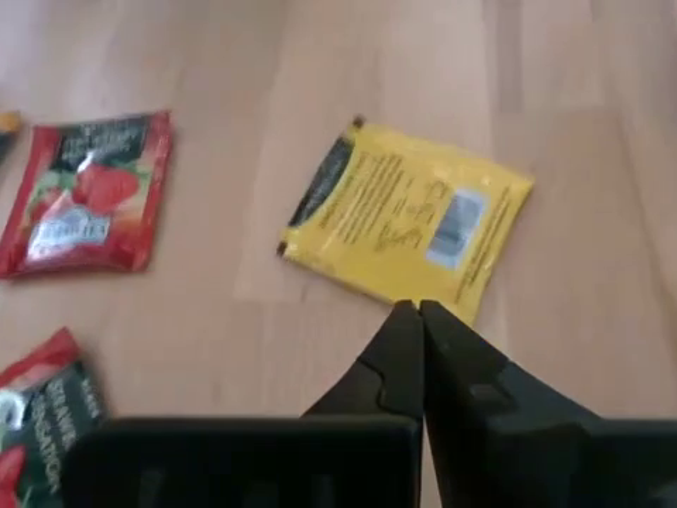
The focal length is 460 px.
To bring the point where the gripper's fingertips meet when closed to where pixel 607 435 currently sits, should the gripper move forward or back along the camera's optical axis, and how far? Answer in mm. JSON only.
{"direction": "back", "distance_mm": 74}

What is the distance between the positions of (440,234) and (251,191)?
0.253ft

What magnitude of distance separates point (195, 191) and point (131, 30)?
120 mm

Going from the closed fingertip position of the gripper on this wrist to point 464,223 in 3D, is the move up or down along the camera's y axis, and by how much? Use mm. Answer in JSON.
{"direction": "up", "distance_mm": 28}

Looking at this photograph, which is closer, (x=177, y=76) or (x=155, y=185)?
(x=155, y=185)

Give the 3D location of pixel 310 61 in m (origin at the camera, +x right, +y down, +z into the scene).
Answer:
(-0.012, -0.089, 0.212)

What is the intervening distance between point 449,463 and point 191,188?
0.155 metres

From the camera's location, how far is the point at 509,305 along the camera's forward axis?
0.476ft

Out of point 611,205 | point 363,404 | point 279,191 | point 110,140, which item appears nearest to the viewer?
point 363,404

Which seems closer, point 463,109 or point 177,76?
point 463,109

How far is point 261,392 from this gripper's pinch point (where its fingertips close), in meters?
0.062

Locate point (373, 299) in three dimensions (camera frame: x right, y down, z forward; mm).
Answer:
(12, 15, 154)

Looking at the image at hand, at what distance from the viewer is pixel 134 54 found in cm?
23.6

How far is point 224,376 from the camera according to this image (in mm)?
152

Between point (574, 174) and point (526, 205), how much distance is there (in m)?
0.022

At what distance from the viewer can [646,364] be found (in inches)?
5.11

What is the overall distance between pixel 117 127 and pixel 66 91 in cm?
5.0

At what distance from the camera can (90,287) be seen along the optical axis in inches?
6.95

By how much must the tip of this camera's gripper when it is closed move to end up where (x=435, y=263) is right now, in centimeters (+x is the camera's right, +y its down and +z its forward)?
(1.6, -1.5, 4.3)

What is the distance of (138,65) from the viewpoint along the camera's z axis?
0.231 metres

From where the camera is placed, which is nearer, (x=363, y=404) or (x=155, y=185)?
(x=363, y=404)

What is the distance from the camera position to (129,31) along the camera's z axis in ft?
0.806

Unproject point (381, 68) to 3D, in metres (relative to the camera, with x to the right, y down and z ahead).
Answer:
(0.019, -0.083, 0.202)

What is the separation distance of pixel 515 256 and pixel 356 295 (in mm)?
56

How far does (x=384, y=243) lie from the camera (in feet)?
0.520

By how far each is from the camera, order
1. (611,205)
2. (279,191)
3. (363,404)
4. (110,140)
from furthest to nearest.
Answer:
1. (110,140)
2. (279,191)
3. (611,205)
4. (363,404)

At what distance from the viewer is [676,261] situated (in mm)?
141
